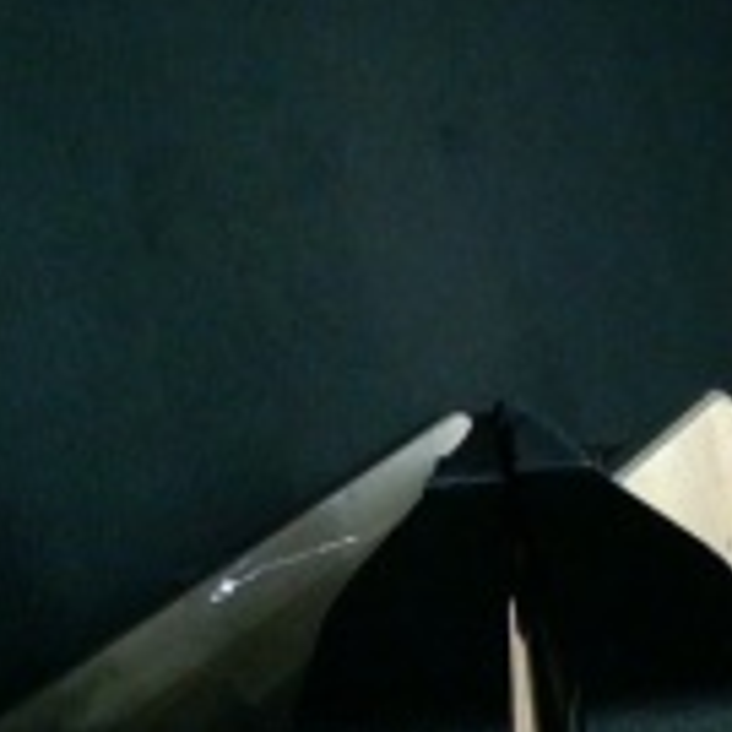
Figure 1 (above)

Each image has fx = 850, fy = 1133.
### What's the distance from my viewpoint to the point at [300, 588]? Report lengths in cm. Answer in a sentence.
Looking through the camera, the point at [300, 588] is about 22.9 cm away.

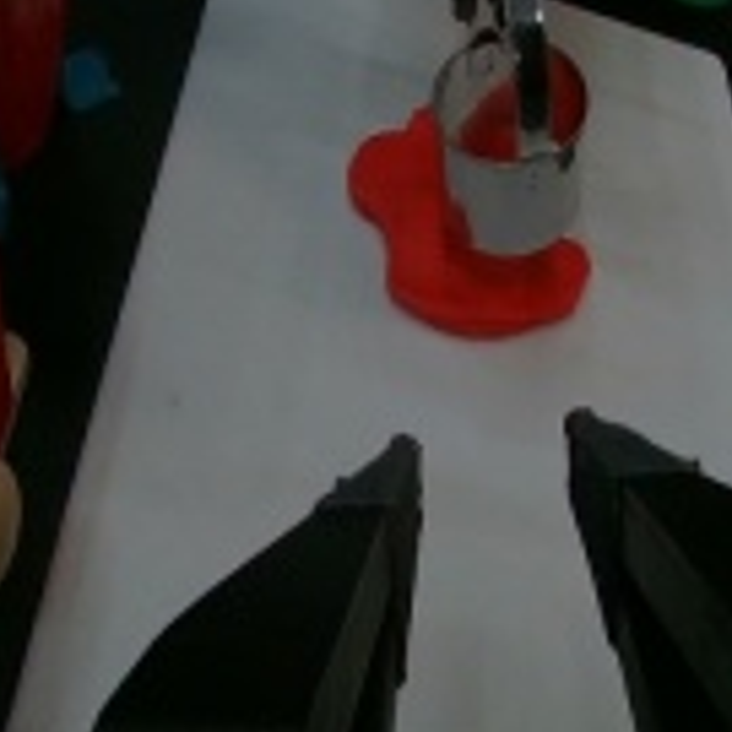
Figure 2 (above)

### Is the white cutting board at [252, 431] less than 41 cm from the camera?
yes

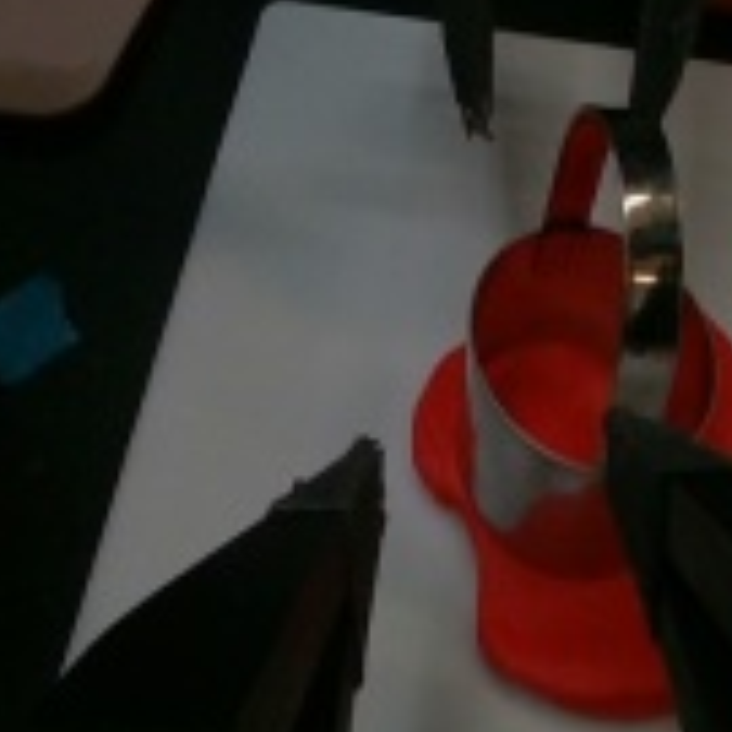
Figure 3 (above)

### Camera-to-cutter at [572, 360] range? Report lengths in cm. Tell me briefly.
The depth of the cutter at [572, 360] is 21.0 cm.

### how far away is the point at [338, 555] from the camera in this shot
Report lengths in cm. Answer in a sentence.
The point at [338, 555] has a depth from the camera of 11.2 cm.

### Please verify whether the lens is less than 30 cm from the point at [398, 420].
yes

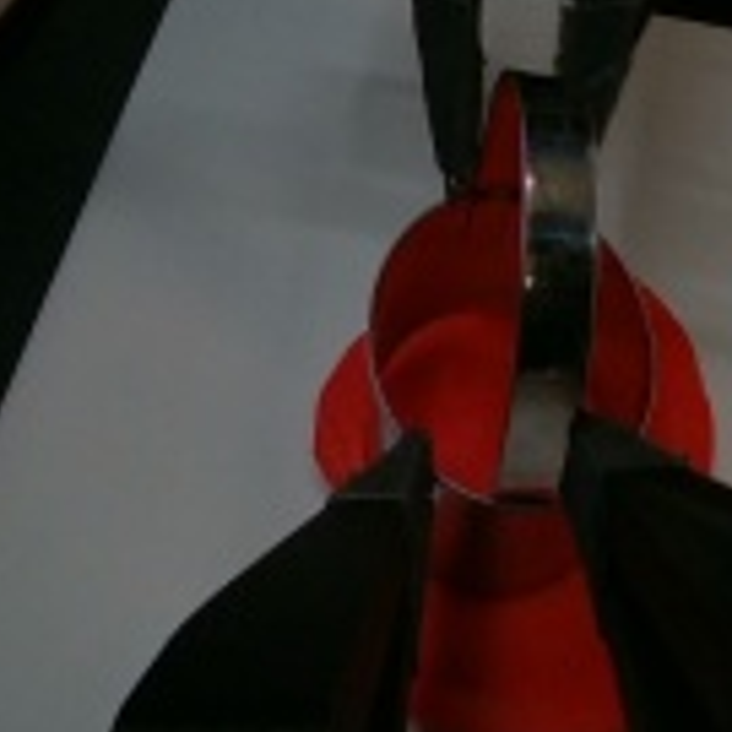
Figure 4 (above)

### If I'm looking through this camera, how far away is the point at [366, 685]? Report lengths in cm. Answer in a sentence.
The camera sees the point at [366, 685] at a depth of 8.9 cm.

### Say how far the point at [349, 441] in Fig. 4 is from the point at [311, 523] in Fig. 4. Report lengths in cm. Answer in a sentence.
A string stretched from the point at [349, 441] in Fig. 4 to the point at [311, 523] in Fig. 4 would measure 7.4 cm.

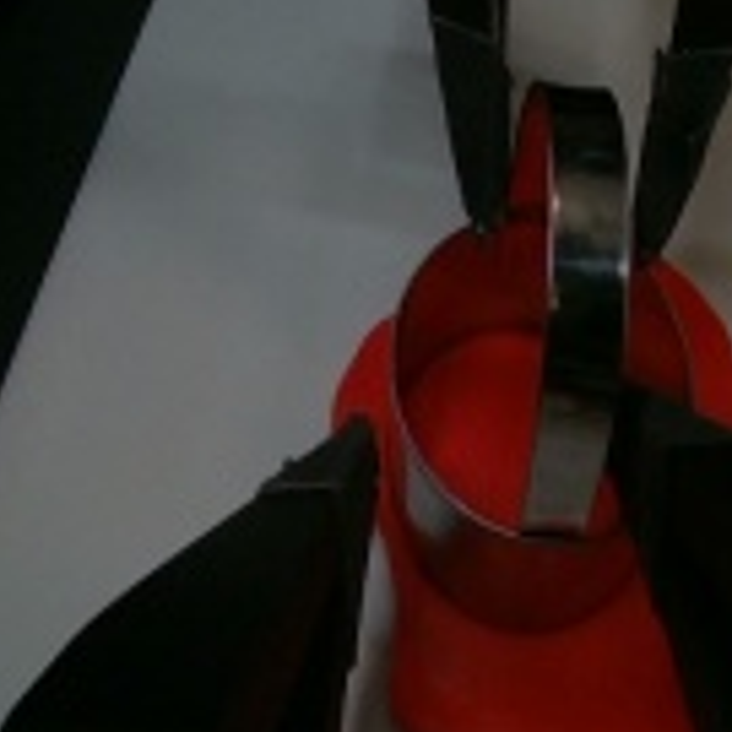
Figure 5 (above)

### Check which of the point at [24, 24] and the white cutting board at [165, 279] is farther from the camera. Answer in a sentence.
Between the point at [24, 24] and the white cutting board at [165, 279], the greater distance from the camera belongs to the point at [24, 24].

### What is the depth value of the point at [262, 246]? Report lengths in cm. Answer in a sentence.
The picture puts the point at [262, 246] at a depth of 19.0 cm.

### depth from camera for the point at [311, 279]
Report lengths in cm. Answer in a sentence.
Relative to the camera, the point at [311, 279] sits at a depth of 18.6 cm.

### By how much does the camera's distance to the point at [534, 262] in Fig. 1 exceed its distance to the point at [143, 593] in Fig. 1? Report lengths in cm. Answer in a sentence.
The depth offset of the point at [534, 262] in Fig. 1 relative to the point at [143, 593] in Fig. 1 is 6.3 cm.

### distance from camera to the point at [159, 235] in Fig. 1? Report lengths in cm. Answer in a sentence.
The camera is separated from the point at [159, 235] in Fig. 1 by 22.0 cm.

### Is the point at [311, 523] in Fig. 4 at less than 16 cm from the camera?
yes

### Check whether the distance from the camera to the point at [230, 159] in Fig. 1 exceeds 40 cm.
no

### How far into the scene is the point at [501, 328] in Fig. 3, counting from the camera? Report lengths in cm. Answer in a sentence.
The distance from the camera to the point at [501, 328] in Fig. 3 is 20.5 cm.

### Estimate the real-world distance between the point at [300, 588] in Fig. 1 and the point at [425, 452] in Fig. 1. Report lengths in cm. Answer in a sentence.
The point at [425, 452] in Fig. 1 lies at a distance from the point at [300, 588] in Fig. 1 of about 4.8 cm.

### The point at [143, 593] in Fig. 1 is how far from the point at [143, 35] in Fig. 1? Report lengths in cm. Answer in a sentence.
The 3D distance between the point at [143, 35] in Fig. 1 and the point at [143, 593] in Fig. 1 comes to 10.4 cm.

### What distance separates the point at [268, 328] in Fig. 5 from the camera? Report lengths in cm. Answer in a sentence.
Measured from the camera, the point at [268, 328] in Fig. 5 is 18.1 cm away.

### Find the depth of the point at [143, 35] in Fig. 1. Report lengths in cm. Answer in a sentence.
Measured from the camera, the point at [143, 35] in Fig. 1 is 22.0 cm away.

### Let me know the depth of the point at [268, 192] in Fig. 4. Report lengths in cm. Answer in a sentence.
In camera coordinates, the point at [268, 192] in Fig. 4 has a depth of 23.0 cm.

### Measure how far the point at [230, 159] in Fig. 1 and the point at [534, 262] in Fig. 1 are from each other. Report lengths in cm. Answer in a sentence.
In the real scene, the point at [230, 159] in Fig. 1 and the point at [534, 262] in Fig. 1 are separated by 10.5 cm, point to point.

